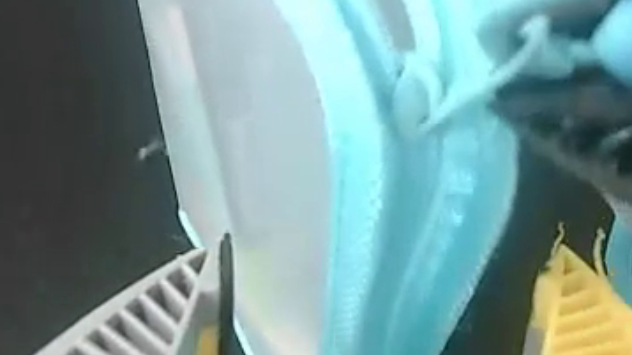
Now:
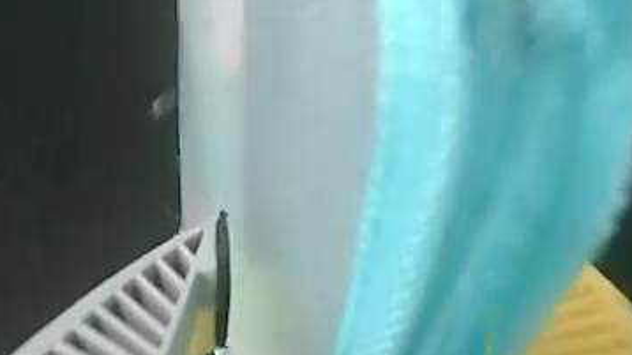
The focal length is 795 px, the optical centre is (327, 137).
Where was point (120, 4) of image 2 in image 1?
[101, 49]
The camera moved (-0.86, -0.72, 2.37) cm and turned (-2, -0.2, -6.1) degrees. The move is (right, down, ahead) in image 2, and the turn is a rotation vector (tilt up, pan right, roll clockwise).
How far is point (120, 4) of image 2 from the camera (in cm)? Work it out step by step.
Same point in image 1: (101, 49)
Lens distortion: small
With the camera's turn undone = (101, 49) rotated by (2, 0.2, 6.1) degrees = (115, -3)
Disparity in y = -3 - 4 = -7 px, too small to triangulate
Depth ~ 37.0 cm
